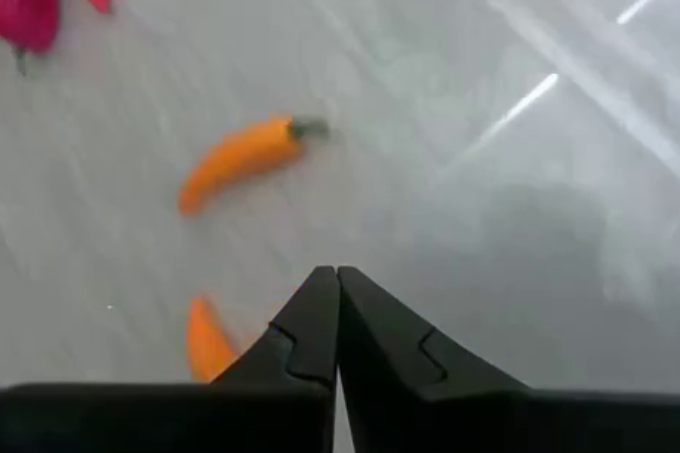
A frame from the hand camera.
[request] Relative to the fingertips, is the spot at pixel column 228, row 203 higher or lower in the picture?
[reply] higher
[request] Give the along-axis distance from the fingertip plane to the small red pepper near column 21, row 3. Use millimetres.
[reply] 129mm
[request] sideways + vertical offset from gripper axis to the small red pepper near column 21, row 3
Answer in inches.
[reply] 5.1in to the left, then 2.5in up
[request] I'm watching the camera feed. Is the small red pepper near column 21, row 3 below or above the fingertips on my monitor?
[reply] above
